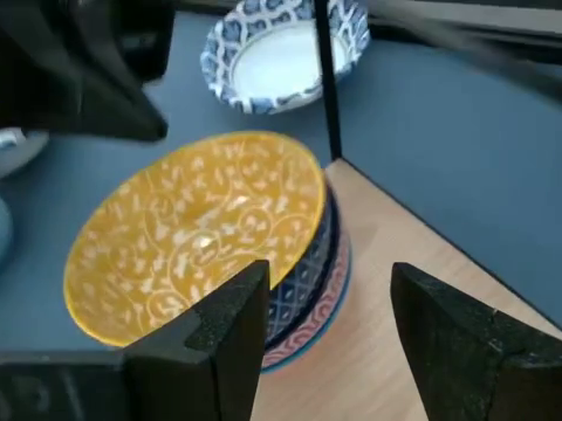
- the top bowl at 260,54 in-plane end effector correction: 54 millimeters to the left, then 73 millimeters up
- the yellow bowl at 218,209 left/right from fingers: 56 millimeters to the left
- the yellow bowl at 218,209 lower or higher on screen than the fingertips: higher
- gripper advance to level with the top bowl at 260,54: 381 millimeters
